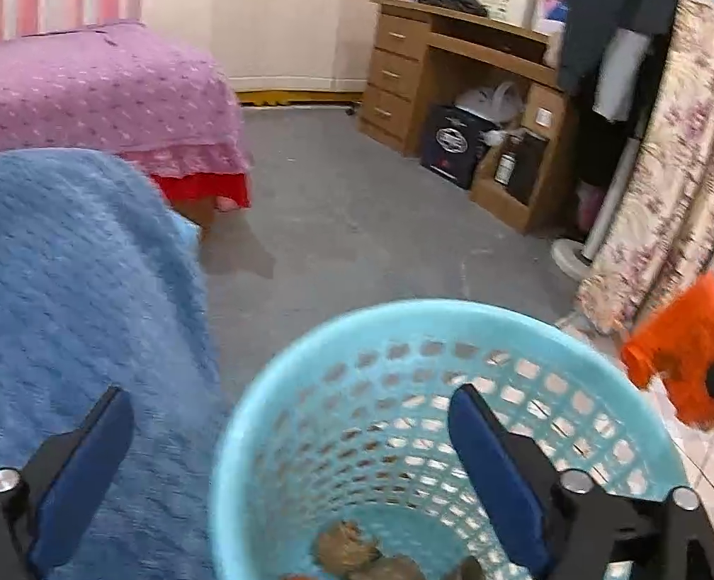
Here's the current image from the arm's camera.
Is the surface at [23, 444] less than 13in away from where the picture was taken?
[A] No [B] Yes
B
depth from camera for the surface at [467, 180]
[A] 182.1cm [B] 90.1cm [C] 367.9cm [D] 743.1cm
A
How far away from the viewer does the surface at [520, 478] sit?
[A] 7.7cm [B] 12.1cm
A
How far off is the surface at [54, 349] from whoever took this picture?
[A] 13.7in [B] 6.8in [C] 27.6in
B
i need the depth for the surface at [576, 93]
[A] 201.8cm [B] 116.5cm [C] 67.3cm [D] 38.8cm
B
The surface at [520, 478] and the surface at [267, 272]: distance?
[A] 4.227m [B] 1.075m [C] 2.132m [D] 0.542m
B
